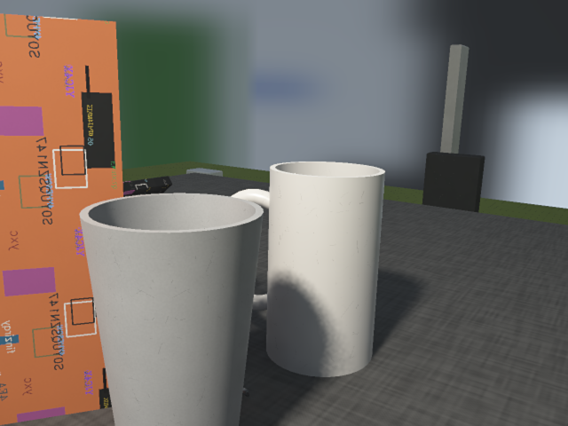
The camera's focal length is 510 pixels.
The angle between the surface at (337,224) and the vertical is 0 degrees.
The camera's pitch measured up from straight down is 77 degrees.
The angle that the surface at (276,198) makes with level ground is 90 degrees.
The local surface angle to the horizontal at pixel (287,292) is 90 degrees.
